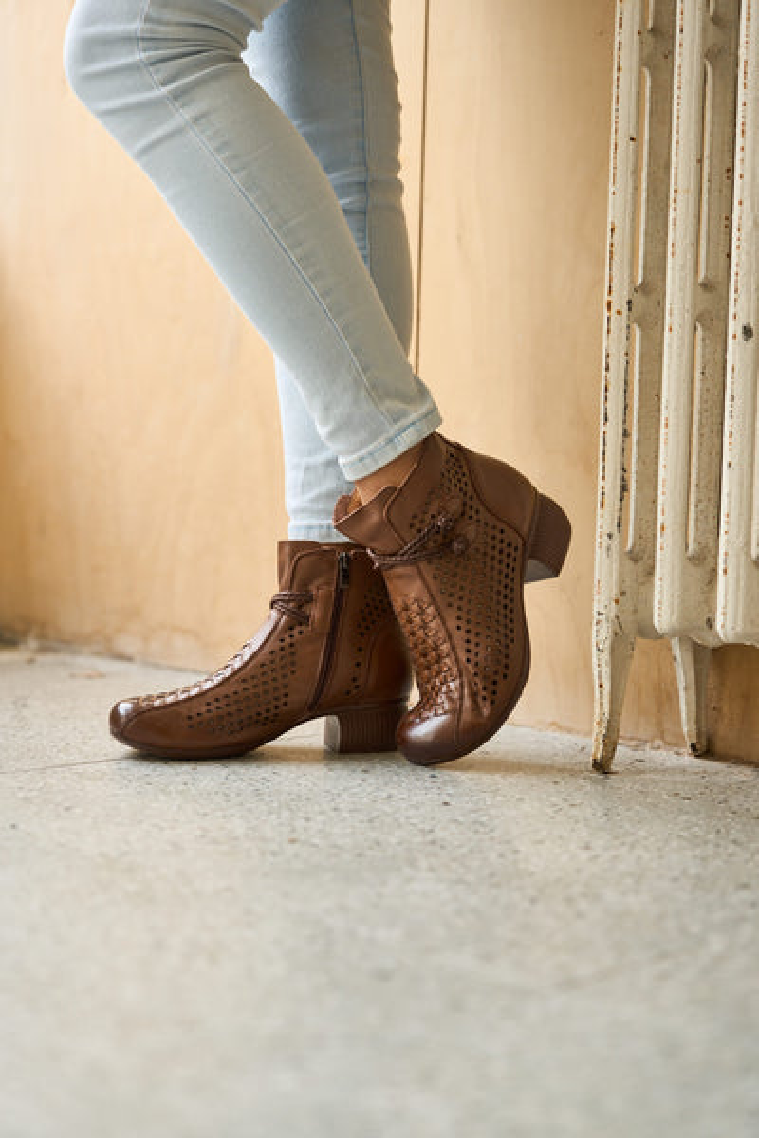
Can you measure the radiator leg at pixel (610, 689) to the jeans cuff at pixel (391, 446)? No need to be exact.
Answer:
Around 0.3 m, point to point.
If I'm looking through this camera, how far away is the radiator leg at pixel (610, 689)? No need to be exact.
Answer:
Around 1.4 m.
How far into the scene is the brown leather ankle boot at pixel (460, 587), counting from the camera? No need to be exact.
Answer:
Close to 1.4 m.
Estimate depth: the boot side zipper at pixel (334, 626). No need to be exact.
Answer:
Somewhere near 1.5 m.
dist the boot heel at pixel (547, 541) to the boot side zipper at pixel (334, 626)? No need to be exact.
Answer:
My estimate is 0.2 m.
